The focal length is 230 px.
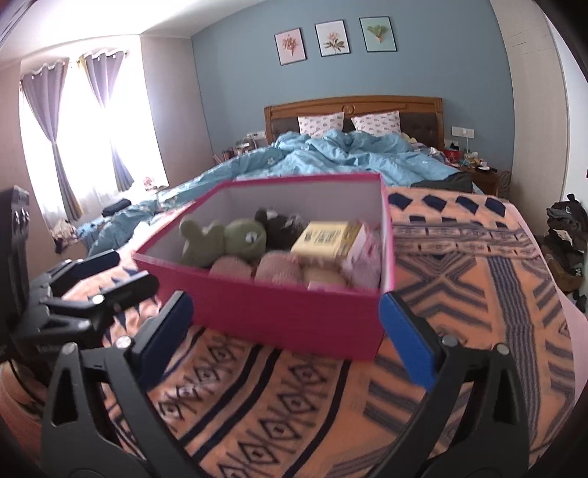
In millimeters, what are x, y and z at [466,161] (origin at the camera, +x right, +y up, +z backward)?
(1568, 594, -1416)

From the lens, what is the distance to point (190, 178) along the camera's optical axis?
8.409ft

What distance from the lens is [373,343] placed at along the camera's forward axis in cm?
16.4

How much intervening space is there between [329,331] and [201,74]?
10.546 feet

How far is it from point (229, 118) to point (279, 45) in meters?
1.098

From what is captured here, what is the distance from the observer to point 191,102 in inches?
92.42

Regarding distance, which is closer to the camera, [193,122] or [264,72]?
[264,72]

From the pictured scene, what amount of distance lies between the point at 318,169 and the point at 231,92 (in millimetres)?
2000

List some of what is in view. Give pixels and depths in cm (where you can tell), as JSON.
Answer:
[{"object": "yellow carton", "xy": [325, 238], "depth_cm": 25.3}, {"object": "green plush toy", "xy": [224, 240], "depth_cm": 29.4}, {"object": "orange patterned blanket", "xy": [459, 294], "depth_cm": 21.6}, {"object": "floor", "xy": [577, 301]}]

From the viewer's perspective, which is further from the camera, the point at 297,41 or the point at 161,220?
the point at 297,41

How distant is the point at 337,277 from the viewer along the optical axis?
24.5 centimetres

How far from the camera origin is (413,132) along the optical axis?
5.210 ft

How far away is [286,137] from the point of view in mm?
1713

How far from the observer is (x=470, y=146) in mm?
1445

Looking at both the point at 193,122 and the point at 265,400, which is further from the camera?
the point at 193,122

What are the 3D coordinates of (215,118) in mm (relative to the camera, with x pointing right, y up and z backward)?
(-887, 1435, -2557)

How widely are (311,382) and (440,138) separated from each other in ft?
6.869

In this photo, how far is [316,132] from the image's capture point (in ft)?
6.095
